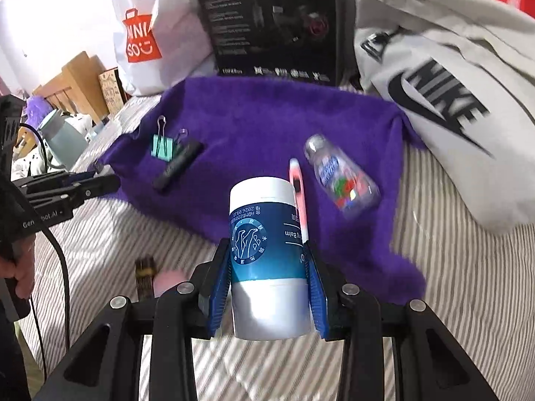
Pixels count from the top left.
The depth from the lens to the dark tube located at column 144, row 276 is 18 cm.
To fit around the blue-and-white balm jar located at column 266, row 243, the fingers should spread 3 cm.
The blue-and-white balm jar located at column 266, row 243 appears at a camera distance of 9 cm.
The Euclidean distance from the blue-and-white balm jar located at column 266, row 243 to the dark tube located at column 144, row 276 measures 16 cm.
